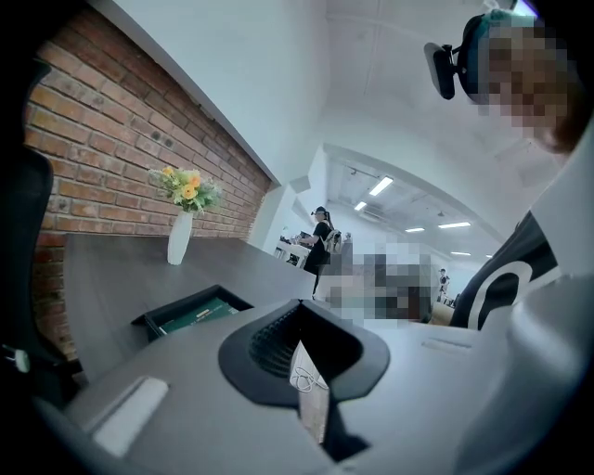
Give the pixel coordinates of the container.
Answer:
[147, 322]

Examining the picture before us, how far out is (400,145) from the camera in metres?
1.280

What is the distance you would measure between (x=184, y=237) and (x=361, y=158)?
182.1cm

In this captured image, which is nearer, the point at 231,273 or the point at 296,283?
the point at 231,273

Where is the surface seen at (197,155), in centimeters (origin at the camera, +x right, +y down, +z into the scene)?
(-52.8, -42.1, 57.5)

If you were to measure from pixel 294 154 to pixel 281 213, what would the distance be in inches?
26.02

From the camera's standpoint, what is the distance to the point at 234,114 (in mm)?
523

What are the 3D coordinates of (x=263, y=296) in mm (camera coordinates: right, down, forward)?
(-143, 242, 526)

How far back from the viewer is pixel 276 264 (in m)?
0.990

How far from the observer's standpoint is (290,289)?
683mm

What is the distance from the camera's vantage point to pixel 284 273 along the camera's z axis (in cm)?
89.8

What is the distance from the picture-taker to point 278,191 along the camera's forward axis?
55.66 inches

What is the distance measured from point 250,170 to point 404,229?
6317mm

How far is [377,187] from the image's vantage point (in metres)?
3.245

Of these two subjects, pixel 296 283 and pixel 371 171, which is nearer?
pixel 296 283

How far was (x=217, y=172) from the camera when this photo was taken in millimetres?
755

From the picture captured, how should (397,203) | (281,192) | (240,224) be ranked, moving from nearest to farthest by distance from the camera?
(240,224) → (281,192) → (397,203)

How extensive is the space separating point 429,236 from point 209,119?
736.8 cm
